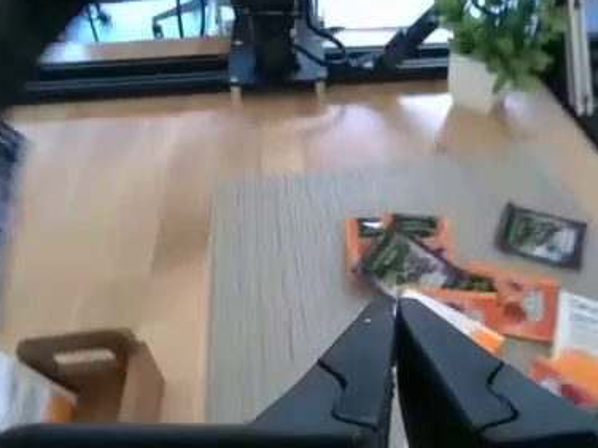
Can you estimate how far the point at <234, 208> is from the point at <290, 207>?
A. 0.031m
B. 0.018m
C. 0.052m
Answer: C. 0.052m
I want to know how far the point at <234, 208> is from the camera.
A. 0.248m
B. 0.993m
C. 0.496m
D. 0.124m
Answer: C. 0.496m
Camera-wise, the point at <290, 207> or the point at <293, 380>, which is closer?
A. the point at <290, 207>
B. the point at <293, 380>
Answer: B. the point at <293, 380>
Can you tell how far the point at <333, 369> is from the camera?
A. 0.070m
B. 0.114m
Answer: A. 0.070m
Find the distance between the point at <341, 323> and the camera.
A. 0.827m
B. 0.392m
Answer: B. 0.392m
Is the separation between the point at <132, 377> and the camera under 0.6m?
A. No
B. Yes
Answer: B. Yes
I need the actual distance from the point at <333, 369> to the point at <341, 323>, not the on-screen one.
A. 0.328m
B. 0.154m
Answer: A. 0.328m
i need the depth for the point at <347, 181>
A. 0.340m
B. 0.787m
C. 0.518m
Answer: C. 0.518m
